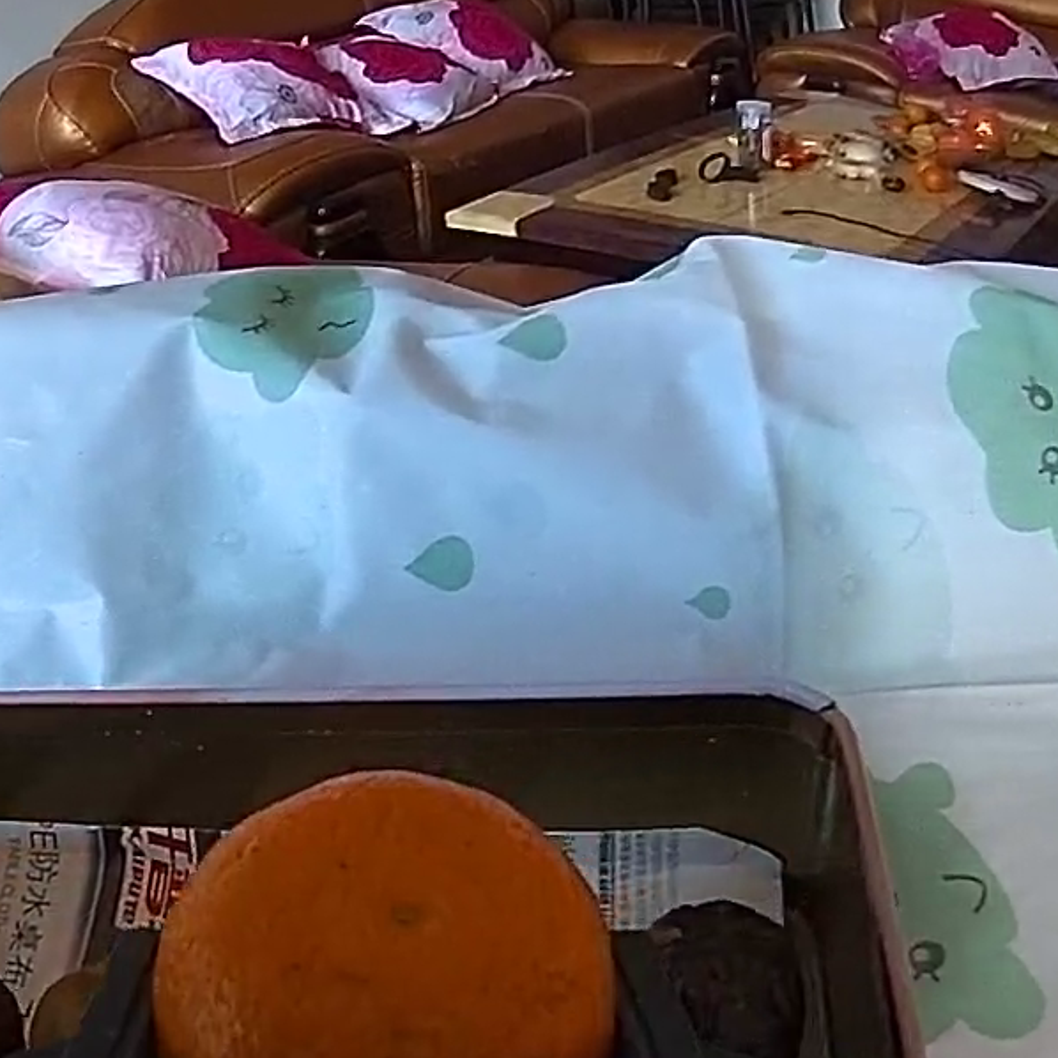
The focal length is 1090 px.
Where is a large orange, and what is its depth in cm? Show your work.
Position in the image: (388, 968)
Edges: (153, 1011), (616, 989)
Apparent size = √((616 - 153)² + (1011 - 989)²) = 464 px
True size ≈ 4.4 cm
Distance = focal length × true size / apparent size = 1090 × 4.4 / 464 = 10.3 cm
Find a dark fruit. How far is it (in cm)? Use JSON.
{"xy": [729, 954], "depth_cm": 13.4}
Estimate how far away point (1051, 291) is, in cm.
20.7
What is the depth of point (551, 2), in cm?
308.5
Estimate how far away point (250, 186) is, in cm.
182.5
